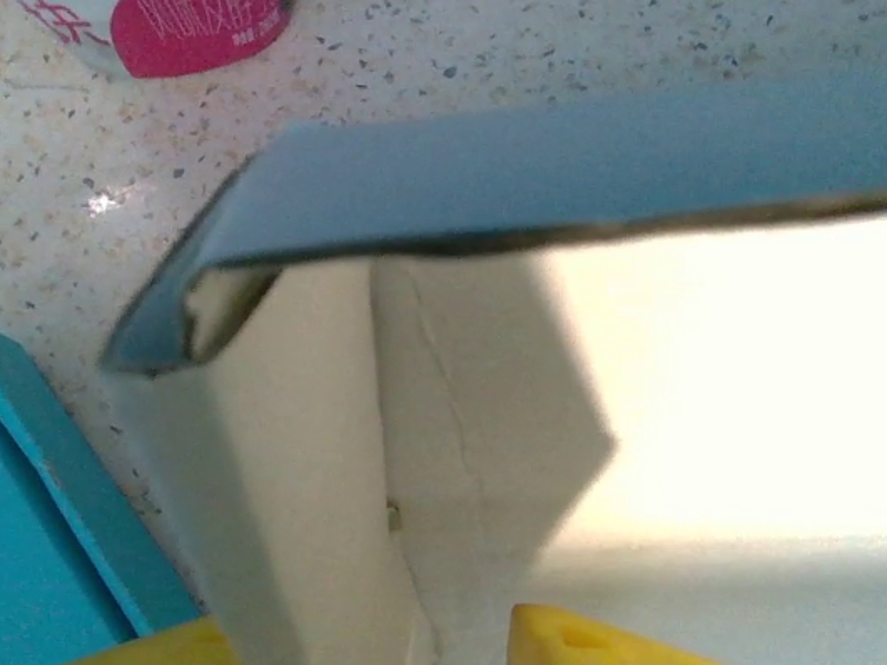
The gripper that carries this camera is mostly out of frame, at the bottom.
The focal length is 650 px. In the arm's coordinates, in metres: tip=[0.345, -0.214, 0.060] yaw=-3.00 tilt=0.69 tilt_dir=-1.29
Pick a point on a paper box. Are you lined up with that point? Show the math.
Paper box: at (660, 458)
Where the gripper would land if it went straight down: (426, 605)
Offset right in the image ≈ 0.038 m
Offset up in the image ≈ 0.026 m
Image right, in the arm's axes = (cos(yaw), sin(yaw)) = (cos(-3.00), sin(-3.00)) = (-0.990, -0.141)
Image up, in the arm's axes = (-sin(yaw), cos(yaw)) = (0.141, -0.990)
Move = offset right * image right + offset up * image up = 0.038 * (-0.990, -0.141) + 0.026 * (0.141, -0.990) = (-0.034, -0.031) m
New position = tip + move = (0.345, -0.214) + (-0.034, -0.031) = (0.311, -0.245) m
Distance to move = sqrt((-0.034)^2 + (-0.031)^2) = 0.046 m
Lined up (within 0.02 m)? 0.046 >= 0.02, so no
